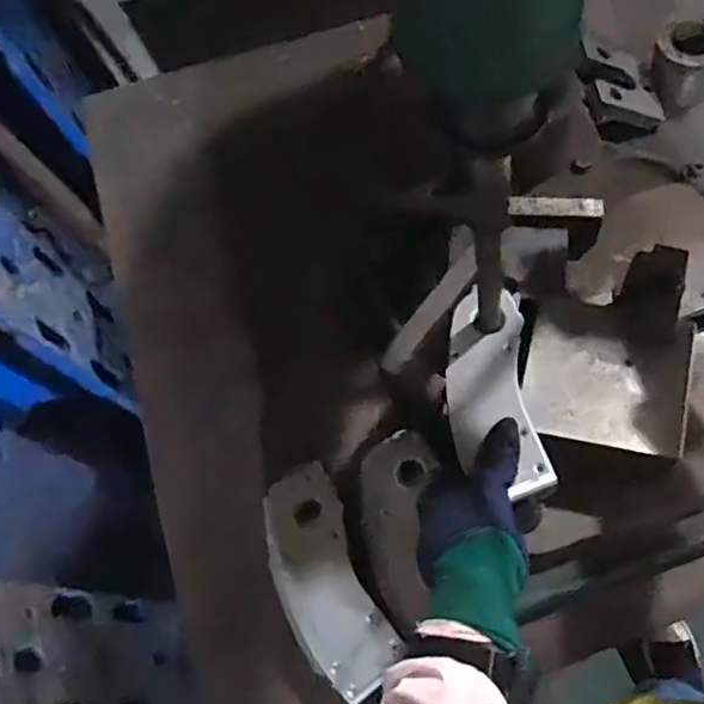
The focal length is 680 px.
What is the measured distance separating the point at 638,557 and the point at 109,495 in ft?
2.59

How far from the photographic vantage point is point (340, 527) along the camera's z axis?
55.7 cm

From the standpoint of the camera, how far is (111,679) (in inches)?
31.05

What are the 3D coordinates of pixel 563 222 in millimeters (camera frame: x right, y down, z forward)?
(196, -114, 599)

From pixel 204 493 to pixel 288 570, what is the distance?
0.14 metres

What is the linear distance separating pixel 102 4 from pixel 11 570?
945mm

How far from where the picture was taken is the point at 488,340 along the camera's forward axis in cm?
52.5

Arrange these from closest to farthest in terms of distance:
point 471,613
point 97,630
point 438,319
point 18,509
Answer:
point 471,613
point 438,319
point 97,630
point 18,509

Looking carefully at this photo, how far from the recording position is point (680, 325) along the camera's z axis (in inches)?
19.39

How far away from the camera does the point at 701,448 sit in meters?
0.52

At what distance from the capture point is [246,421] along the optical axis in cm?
69.4

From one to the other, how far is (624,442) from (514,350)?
11.0 cm

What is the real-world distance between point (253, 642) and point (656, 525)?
37.2cm

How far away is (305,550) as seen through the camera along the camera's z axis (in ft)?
1.83

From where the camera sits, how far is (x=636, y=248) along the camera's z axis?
24.41 inches

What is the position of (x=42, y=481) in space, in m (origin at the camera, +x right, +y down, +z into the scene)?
(-0.384, 0.177, 0.971)

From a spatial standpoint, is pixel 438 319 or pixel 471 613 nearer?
pixel 471 613

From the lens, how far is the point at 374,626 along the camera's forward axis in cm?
52.6

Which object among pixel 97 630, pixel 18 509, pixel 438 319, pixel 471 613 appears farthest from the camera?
pixel 18 509

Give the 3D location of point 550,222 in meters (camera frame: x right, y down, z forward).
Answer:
(0.185, -0.114, 0.602)

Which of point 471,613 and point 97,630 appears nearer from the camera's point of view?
point 471,613

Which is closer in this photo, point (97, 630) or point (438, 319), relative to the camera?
point (438, 319)

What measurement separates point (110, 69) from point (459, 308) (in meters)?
1.07
